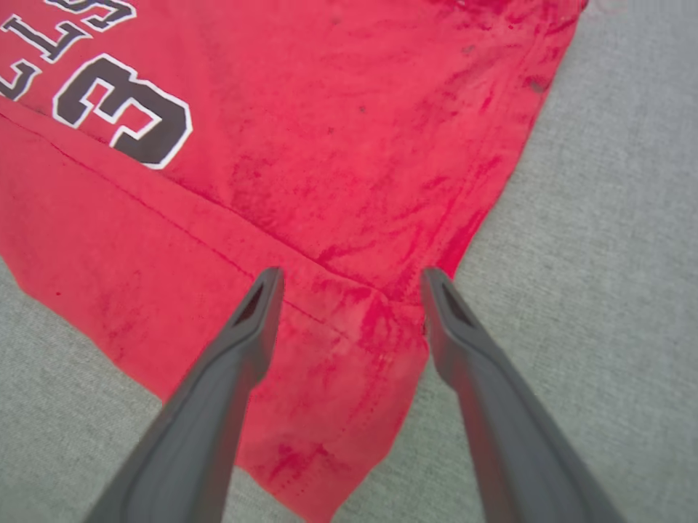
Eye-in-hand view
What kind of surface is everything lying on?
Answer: It is a plain grey surface that looks like woven fabric.
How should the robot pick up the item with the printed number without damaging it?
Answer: Pinch a fold gently and lift slowly.
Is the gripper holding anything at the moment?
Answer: No, its two fingers are open and nothing is clearly gripped between them.
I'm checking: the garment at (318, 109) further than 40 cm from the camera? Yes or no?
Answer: No
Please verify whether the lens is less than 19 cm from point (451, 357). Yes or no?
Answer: Yes
